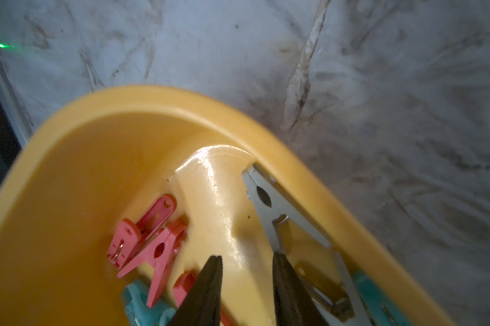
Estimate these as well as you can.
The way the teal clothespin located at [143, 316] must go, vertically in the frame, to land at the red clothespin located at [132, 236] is up.
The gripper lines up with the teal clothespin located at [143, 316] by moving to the left.
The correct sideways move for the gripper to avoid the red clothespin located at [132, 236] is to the right.
